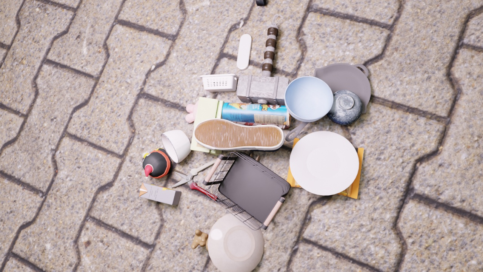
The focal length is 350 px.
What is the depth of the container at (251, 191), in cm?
108.5
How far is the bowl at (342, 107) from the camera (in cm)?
108.0
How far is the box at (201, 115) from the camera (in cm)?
117.7
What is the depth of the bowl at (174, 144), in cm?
119.9
